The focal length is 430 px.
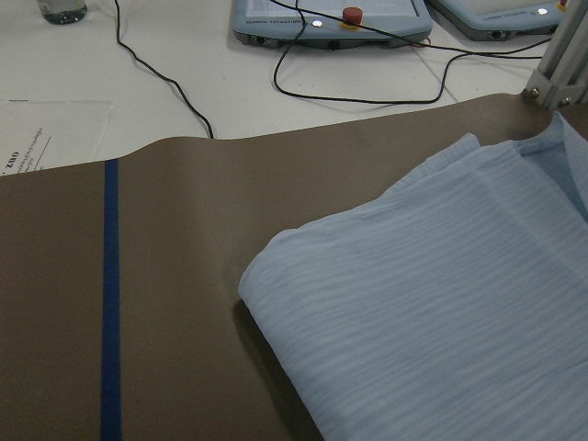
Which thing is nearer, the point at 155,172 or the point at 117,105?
the point at 155,172

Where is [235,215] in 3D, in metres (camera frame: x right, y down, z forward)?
(-0.041, -0.005, 0.299)

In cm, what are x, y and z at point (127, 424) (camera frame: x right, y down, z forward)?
(-8.3, 10.1, 21.2)

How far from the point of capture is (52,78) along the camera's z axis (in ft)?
1.91

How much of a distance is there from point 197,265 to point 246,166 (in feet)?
0.31

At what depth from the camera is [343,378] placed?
0.22 m

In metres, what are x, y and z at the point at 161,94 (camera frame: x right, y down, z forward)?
(-0.176, -0.171, 0.566)

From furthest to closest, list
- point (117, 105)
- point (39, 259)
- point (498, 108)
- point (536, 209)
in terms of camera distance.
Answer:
point (117, 105) → point (498, 108) → point (536, 209) → point (39, 259)

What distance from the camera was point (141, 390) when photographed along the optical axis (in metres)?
0.22

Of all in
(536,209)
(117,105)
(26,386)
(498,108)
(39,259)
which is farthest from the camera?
(117,105)

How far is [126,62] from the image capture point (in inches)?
24.05

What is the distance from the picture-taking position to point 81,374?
228mm

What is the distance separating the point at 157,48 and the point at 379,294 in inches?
21.57

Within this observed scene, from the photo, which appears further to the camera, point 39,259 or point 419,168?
point 419,168

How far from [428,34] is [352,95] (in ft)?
0.58

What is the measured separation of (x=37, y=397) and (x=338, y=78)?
0.51 metres

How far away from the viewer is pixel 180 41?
64.9 cm

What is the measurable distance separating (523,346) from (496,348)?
0.052 feet

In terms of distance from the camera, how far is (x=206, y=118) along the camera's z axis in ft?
1.75

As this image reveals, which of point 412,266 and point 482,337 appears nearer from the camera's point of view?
point 482,337

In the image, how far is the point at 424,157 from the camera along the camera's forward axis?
1.125 ft

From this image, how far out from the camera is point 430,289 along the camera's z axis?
10.44 inches

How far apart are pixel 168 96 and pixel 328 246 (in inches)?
15.56
